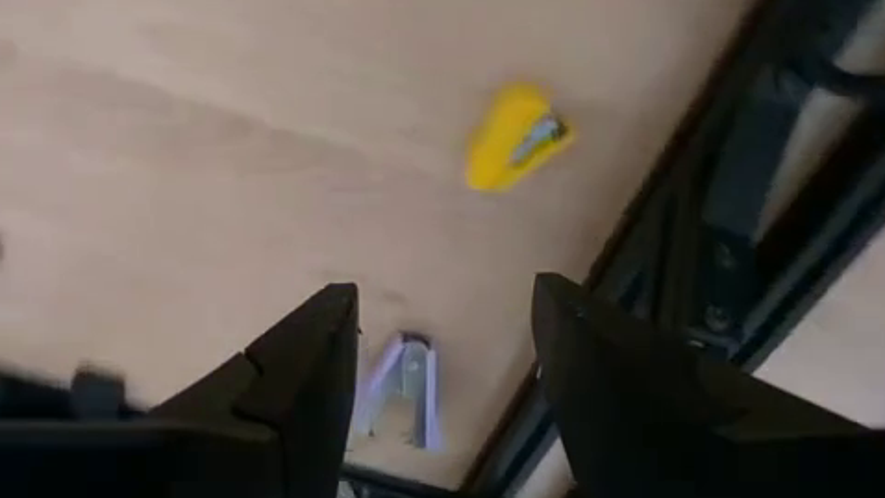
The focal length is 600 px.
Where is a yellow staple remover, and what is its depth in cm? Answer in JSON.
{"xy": [519, 137], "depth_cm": 21.4}
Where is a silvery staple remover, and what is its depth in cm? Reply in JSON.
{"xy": [408, 387], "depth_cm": 29.5}
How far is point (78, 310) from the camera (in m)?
0.312
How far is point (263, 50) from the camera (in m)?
0.217
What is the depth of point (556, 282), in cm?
10.0
